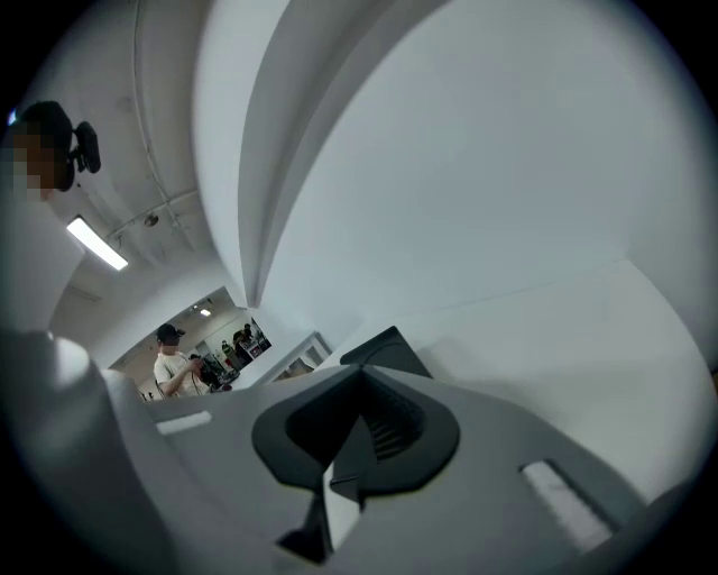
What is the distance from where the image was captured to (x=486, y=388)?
176 mm

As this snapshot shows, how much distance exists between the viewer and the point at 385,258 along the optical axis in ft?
1.504

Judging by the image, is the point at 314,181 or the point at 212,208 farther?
the point at 212,208

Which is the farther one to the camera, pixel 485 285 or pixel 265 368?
pixel 265 368

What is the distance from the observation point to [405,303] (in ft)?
1.614

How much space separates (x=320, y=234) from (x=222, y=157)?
1.858 feet

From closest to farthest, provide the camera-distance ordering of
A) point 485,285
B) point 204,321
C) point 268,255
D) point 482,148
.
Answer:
point 482,148 < point 485,285 < point 268,255 < point 204,321

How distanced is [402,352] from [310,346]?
3.190 feet

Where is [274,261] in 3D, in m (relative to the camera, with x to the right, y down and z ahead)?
(-0.572, -0.149, 1.041)

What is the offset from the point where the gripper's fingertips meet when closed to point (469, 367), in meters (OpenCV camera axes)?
(0.175, 0.077, 0.115)

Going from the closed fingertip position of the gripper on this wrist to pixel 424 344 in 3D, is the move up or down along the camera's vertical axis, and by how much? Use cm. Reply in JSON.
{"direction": "down", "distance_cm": 7.8}

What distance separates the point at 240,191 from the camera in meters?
0.528

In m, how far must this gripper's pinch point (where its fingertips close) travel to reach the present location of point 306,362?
2.215

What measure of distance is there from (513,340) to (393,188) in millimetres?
359

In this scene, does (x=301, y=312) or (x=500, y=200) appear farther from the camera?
(x=301, y=312)

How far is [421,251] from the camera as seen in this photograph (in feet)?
1.230

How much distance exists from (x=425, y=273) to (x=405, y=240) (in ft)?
0.305

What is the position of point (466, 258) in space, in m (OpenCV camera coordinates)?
(0.211, -0.050, 0.309)

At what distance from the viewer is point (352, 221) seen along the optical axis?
1.521ft

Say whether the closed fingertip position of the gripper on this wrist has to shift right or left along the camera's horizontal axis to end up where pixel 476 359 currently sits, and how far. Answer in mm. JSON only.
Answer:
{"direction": "right", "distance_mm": 188}

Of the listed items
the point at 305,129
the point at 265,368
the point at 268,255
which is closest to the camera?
the point at 305,129

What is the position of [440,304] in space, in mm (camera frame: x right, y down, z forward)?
(204, 54, 413)

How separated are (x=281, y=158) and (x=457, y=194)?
0.592 m

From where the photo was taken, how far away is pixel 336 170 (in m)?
0.400

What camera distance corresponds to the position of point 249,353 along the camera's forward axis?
347.4 centimetres

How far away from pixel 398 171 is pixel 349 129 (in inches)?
6.31

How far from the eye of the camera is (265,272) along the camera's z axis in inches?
51.92
